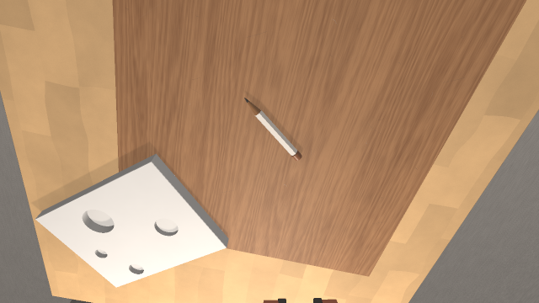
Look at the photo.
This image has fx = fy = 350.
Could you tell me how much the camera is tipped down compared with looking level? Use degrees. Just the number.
57
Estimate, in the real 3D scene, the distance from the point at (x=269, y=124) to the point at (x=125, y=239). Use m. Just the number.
0.27
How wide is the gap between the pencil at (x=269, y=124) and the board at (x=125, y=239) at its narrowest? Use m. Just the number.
0.13
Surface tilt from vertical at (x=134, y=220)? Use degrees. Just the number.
90
